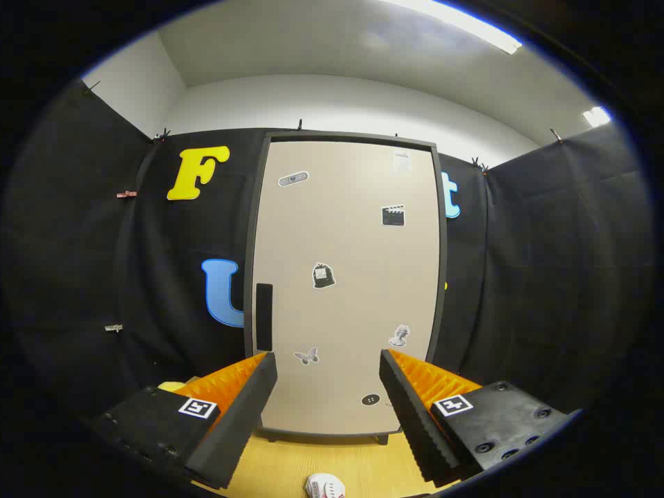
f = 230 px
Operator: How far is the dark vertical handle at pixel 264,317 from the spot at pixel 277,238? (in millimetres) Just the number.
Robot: 168
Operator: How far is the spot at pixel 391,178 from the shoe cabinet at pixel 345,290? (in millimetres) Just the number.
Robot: 263
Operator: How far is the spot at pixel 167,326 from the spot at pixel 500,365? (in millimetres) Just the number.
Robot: 1493
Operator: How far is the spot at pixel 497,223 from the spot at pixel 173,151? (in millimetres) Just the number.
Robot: 1662
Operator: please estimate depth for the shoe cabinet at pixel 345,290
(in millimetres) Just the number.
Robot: 396
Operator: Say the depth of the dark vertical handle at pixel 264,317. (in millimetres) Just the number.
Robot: 390
